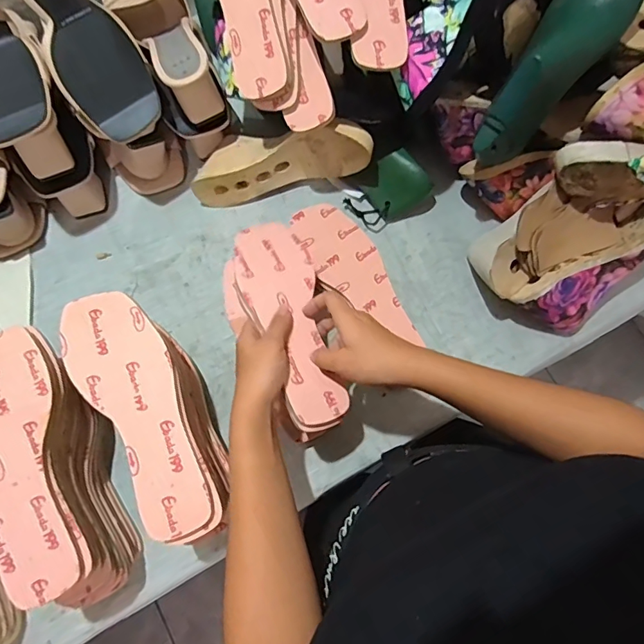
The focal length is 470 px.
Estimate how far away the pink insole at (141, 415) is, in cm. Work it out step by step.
Edge pixels: (86, 296), (204, 535)
True size ≈ 24.6 cm
Size in the image = √((204 − 86)² + (535 − 296)²) = 267 px
Depth = focal length × true size / size in the image = 470 × 24.6 / 267 = 43.3 cm
